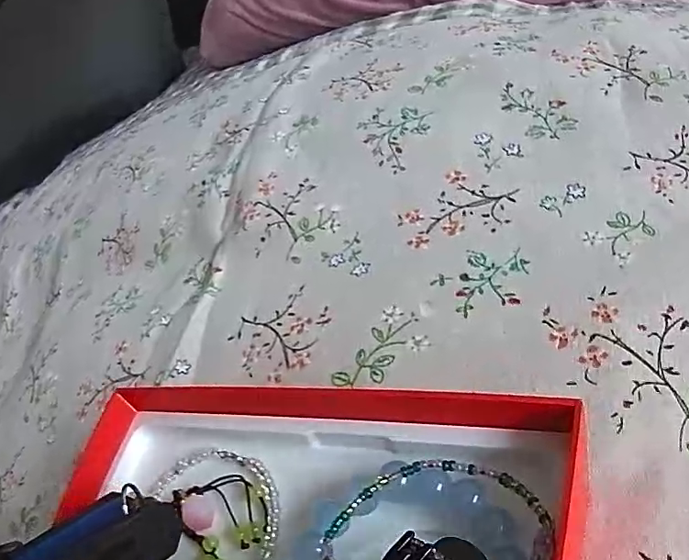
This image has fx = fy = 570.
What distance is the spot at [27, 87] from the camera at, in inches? 29.0 inches or so.
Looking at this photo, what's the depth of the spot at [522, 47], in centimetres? That's 34.1 centimetres.
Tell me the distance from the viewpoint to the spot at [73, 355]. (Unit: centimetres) Close to 35.2 centimetres.
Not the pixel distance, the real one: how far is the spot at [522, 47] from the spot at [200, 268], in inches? I get 9.7 inches.
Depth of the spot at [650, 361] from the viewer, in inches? Close to 7.2 inches.
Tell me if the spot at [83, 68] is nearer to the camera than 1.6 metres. Yes.
